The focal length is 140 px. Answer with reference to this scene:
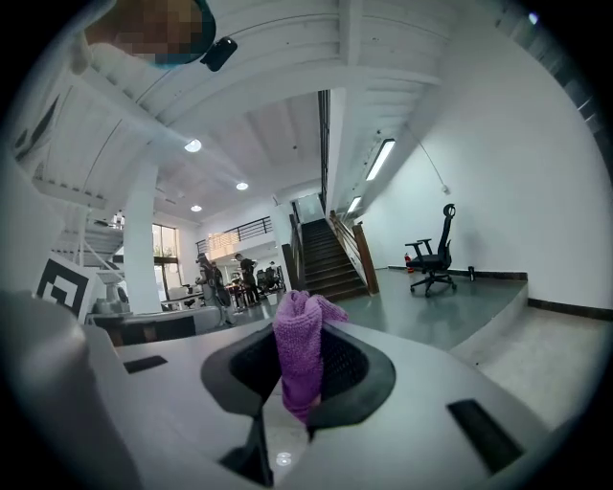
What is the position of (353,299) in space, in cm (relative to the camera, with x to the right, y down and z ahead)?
(87.7, 90.9, 240.2)

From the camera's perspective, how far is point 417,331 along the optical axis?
940 mm

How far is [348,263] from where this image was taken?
3.246 m

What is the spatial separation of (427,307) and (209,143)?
6.600 metres

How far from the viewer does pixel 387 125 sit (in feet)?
5.526

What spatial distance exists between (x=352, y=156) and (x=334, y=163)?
1.338 ft

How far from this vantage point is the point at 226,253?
674.5cm

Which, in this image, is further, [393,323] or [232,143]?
[232,143]

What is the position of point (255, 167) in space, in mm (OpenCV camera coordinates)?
(-2159, -3523, 5704)

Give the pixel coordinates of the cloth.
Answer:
[301, 348]

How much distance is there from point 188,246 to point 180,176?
3.670 m

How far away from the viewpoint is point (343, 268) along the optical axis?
3.161 m

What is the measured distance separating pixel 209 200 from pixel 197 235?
2164mm

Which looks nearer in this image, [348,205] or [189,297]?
[189,297]

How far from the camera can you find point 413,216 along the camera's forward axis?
242.1cm

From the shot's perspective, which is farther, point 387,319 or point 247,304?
point 247,304

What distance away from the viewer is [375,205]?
385.3cm

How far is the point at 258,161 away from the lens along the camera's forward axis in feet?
17.675
